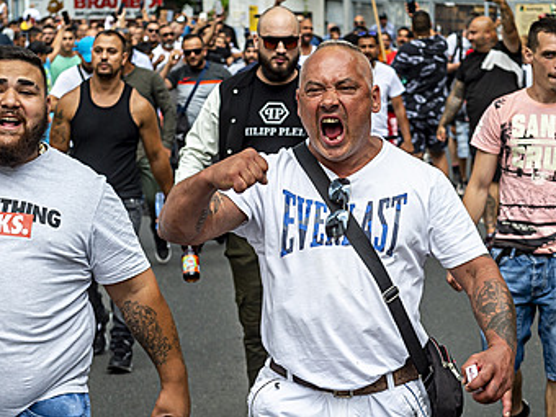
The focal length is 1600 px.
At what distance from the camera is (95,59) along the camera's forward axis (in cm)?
964

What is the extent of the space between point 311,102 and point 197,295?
784 centimetres

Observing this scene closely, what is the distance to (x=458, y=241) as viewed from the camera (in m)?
4.54

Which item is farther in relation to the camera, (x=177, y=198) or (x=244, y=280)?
(x=244, y=280)

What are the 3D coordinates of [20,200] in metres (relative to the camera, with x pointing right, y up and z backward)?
(-0.72, 0.02, -4.49)

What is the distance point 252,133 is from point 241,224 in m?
2.69

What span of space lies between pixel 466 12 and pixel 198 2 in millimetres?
22897

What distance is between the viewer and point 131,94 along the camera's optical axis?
32.0 feet

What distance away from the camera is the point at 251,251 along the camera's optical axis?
7.42 meters

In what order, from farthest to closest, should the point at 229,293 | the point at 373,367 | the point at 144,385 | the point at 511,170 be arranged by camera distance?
the point at 229,293, the point at 144,385, the point at 511,170, the point at 373,367

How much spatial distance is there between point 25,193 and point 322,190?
0.84 meters

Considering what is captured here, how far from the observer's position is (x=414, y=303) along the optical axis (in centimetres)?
454

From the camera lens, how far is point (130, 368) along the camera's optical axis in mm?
9567

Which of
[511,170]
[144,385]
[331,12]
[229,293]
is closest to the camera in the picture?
[511,170]

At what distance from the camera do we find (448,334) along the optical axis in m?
10.4

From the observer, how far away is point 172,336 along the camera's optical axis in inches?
189

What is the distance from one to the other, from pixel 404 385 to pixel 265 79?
3.10 m

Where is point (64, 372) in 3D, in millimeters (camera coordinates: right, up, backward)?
(-613, -470, -4576)

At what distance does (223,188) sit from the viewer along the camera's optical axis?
422 cm

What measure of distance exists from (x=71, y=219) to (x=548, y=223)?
3078 millimetres

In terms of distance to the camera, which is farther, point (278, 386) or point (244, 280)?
point (244, 280)

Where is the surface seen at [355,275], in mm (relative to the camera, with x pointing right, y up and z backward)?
(214, -185, -4425)

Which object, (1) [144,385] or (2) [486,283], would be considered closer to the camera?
(2) [486,283]
